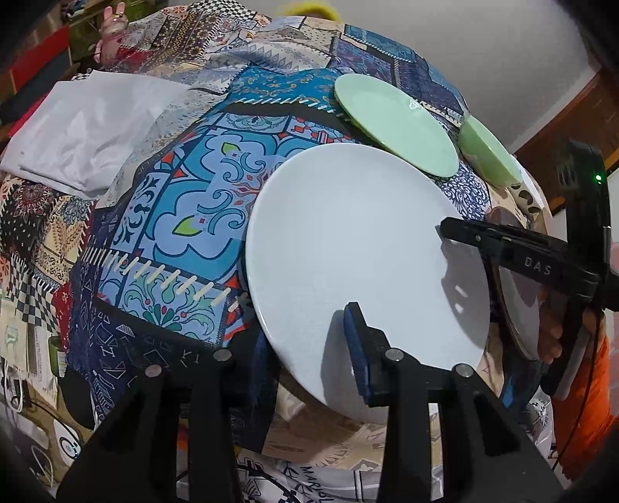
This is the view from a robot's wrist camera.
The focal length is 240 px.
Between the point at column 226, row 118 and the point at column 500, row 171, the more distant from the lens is the point at column 500, row 171.
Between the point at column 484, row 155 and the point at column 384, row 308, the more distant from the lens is the point at column 484, row 155.
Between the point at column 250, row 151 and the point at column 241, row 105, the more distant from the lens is the point at column 241, row 105.
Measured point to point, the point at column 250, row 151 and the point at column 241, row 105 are 9.2 cm apart.
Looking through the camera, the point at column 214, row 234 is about 13.3 cm away.
